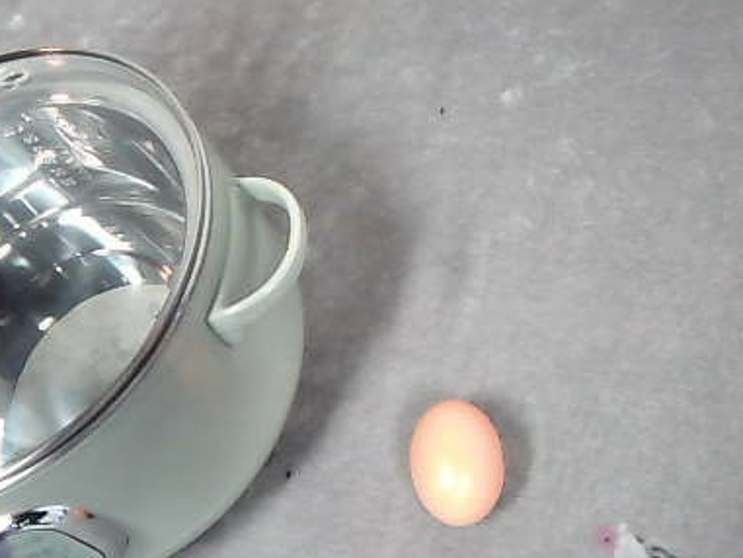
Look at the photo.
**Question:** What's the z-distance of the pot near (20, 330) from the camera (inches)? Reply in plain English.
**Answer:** In camera coordinates, the pot near (20, 330) has a depth of 19.6 in.

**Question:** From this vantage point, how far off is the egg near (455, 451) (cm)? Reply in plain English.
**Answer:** The camera is separated from the egg near (455, 451) by 38.9 cm.

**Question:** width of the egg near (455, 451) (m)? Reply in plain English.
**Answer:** The egg near (455, 451) has a width of 0.042 m.

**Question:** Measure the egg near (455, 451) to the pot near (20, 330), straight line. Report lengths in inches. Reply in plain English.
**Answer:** The egg near (455, 451) and the pot near (20, 330) are 10.3 in apart.

